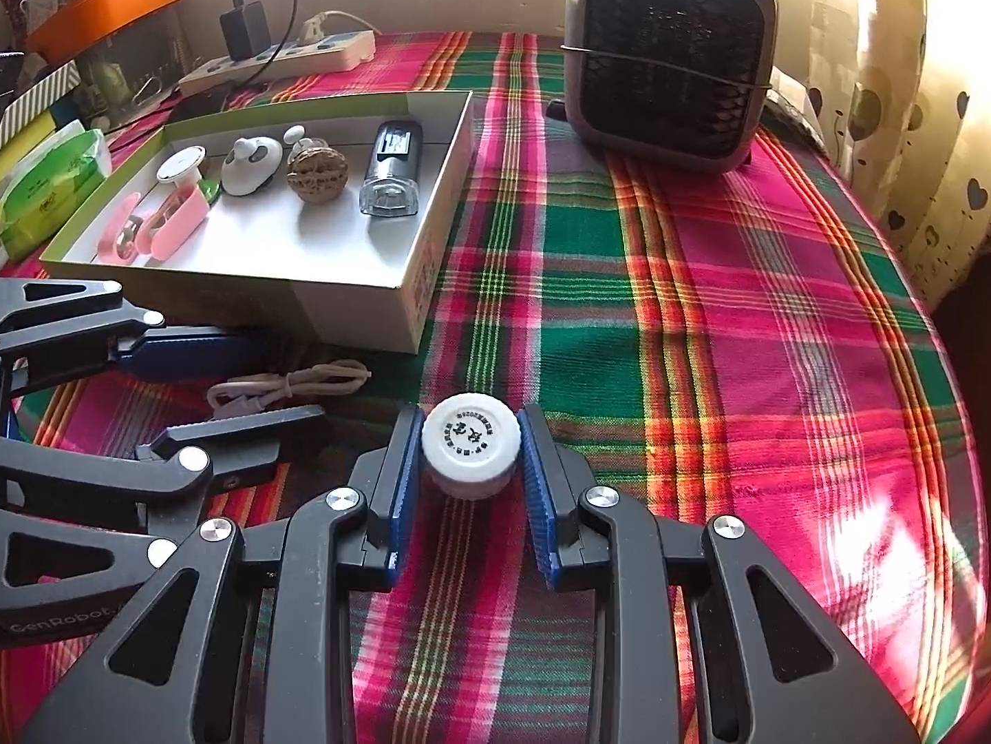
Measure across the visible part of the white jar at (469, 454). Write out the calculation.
Actual size: about 2.9 cm
Edge pixels: (464, 500), (476, 393)
Apparent size = sqrt((476 - 464)^2 + (500 - 393)^2) = 108 px
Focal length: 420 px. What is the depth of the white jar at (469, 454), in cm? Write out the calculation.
Depth = focal length * actual size / apparent size = 420 * 2.9 / 108 = 11.3 cm
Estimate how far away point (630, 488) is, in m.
0.11
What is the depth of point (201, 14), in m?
0.43
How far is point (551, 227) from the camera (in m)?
0.19
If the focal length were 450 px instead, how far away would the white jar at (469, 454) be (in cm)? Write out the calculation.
Depth = focal length * actual size / apparent size = 450 * 2.9 / 108 = 12.1 cm
